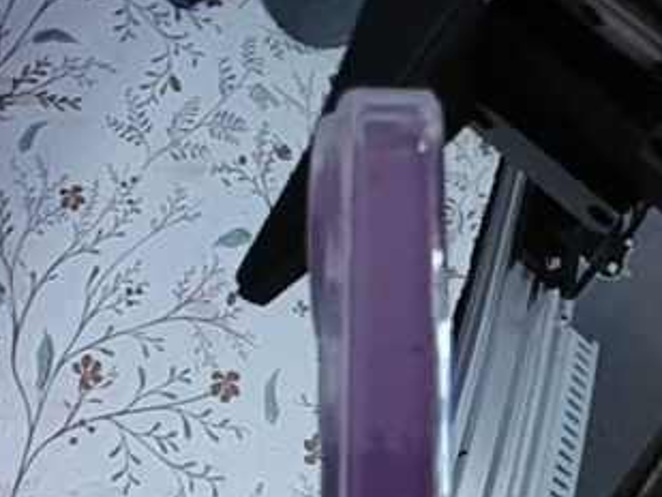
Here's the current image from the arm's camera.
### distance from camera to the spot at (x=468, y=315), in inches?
19.6 inches

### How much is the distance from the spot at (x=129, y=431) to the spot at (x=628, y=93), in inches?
10.7 inches

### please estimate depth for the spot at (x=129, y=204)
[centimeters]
37.5 centimeters

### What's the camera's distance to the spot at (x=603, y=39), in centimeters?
15.0 centimeters

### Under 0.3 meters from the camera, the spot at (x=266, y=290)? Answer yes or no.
yes

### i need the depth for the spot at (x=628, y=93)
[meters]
0.154 meters

